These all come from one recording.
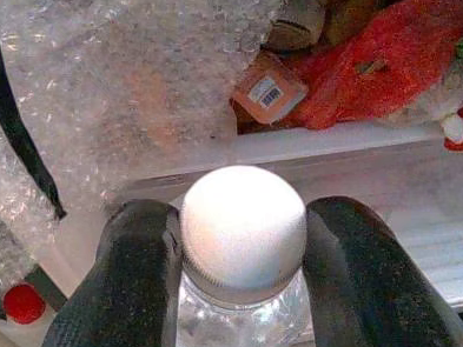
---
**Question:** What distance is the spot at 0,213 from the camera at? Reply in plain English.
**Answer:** The camera sees the spot at 0,213 at a depth of 239 mm.

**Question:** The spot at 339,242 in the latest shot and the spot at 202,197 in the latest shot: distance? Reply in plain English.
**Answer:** The spot at 202,197 in the latest shot lies at a distance from the spot at 339,242 in the latest shot of about 29 mm.

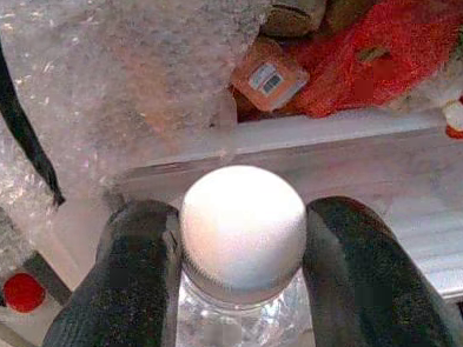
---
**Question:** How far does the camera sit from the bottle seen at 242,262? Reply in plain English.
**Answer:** The estimated depth of the bottle seen at 242,262 from the camera is 91 mm.

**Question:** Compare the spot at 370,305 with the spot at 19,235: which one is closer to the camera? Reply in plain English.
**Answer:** In the depth comparison of the spot at 370,305 and the spot at 19,235, the closer one is the spot at 370,305.

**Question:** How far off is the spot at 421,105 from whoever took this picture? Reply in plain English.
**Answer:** In this image, the depth of the spot at 421,105 is roughly 453 mm.

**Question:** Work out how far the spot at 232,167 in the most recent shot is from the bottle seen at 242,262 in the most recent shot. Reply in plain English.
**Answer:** The straight-line distance between the spot at 232,167 in the most recent shot and the bottle seen at 242,262 in the most recent shot is 19 mm.

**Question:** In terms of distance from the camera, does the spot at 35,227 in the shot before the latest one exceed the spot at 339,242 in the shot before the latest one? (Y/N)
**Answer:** Y

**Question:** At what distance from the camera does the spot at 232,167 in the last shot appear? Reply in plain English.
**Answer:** Measured from the camera, the spot at 232,167 in the last shot is 97 mm away.

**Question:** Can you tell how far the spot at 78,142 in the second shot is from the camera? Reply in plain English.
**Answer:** The distance from the camera to the spot at 78,142 in the second shot is 269 mm.

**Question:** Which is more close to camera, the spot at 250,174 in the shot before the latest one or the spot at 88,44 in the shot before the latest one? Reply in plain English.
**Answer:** Between the spot at 250,174 in the shot before the latest one and the spot at 88,44 in the shot before the latest one, the lens is nearest to the spot at 250,174 in the shot before the latest one.

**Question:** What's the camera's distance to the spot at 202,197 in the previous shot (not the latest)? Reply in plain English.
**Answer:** The range from the camera to the spot at 202,197 in the previous shot (not the latest) is 96 mm.

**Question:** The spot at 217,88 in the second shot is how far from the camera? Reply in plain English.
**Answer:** The camera sees the spot at 217,88 in the second shot at a depth of 291 mm.

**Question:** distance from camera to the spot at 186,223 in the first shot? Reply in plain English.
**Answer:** The spot at 186,223 in the first shot is at a depth of 94 mm.

